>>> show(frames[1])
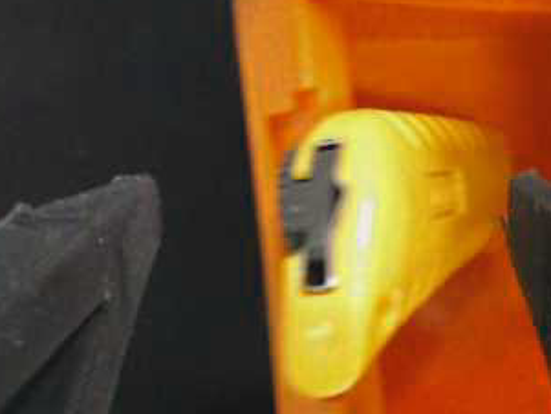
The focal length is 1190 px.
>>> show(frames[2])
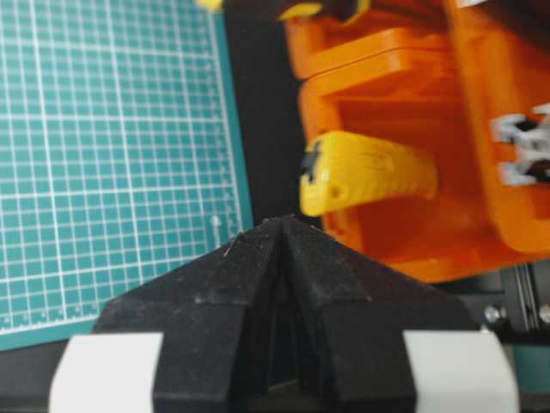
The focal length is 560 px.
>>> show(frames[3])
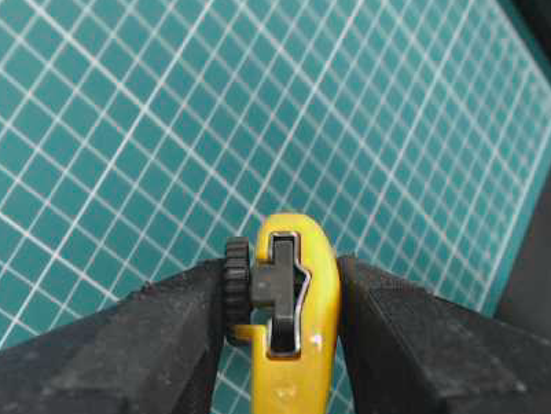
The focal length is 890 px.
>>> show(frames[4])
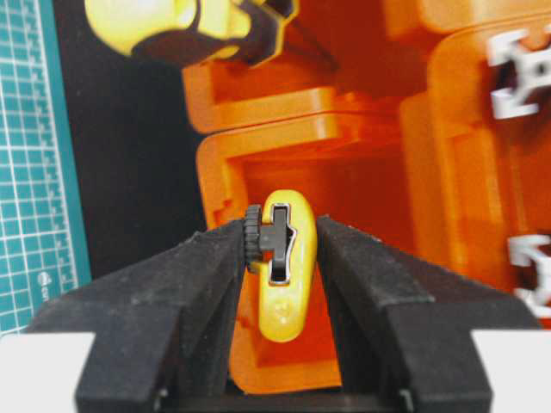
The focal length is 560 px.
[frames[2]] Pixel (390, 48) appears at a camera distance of 25 centimetres.
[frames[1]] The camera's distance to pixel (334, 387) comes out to 15 centimetres.
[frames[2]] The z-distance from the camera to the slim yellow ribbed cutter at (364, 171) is 25 centimetres.
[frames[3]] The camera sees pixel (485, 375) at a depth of 9 centimetres.
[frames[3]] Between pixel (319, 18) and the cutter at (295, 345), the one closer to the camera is the cutter at (295, 345).
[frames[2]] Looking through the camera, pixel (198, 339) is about 8 centimetres away.
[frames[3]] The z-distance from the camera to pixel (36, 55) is 21 centimetres.
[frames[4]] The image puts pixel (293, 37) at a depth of 28 centimetres.
